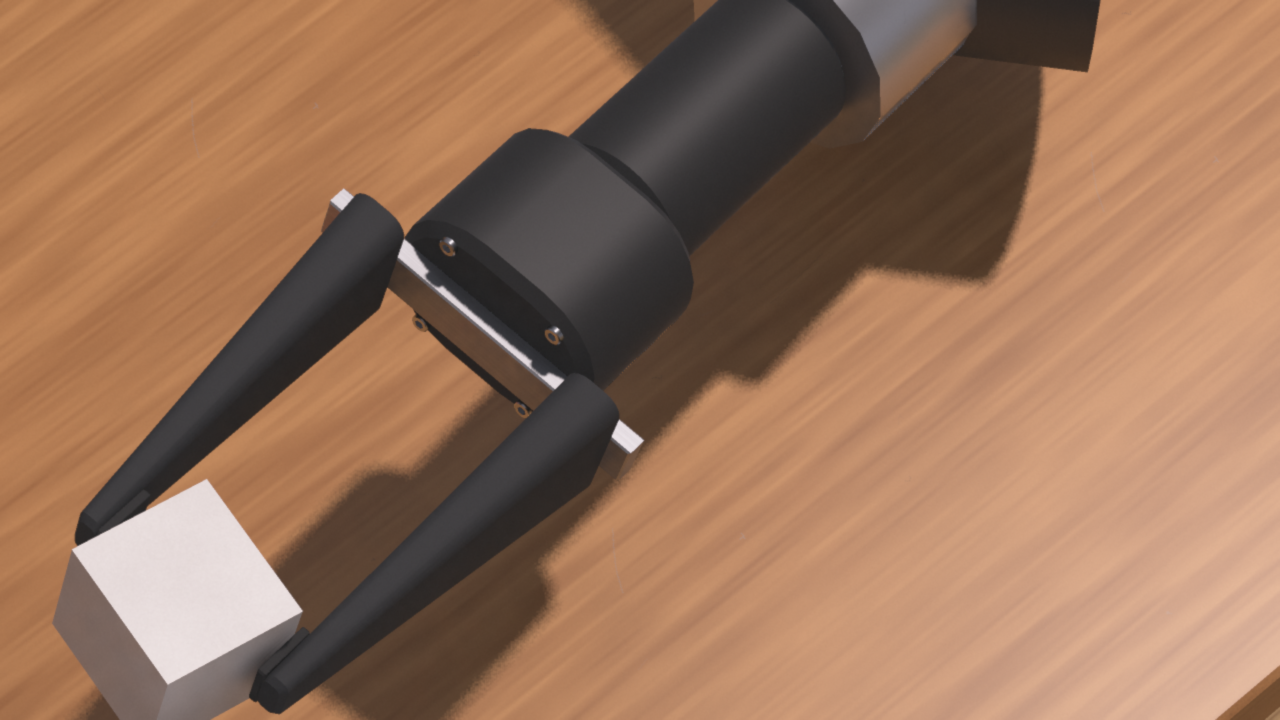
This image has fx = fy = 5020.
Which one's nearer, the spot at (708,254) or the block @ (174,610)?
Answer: the block @ (174,610)
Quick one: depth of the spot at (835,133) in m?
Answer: 1.30 m
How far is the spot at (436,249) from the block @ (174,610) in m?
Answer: 0.13 m
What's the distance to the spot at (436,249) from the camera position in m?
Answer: 1.23 m
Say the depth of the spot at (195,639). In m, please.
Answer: 1.15 m
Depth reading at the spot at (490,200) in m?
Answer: 1.22 m
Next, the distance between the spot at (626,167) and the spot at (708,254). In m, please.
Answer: 0.14 m
